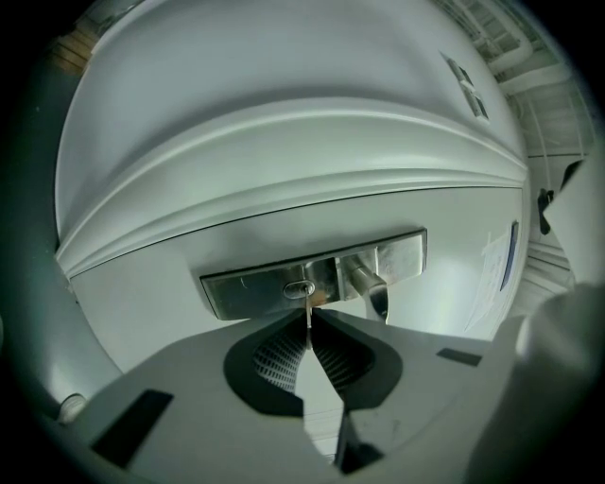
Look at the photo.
Input: Locate the lever handle and estimate the distance from the camera (cm).
Output: (371, 289), 12.5 centimeters
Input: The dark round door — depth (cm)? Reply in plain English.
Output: This photo doesn't show any dark round door.
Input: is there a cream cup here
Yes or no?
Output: no
Input: what is distance of the surface at (275, 174) to the camera
I need it in cm. Reply in plain English.
Output: About 14.4 centimeters from the camera.
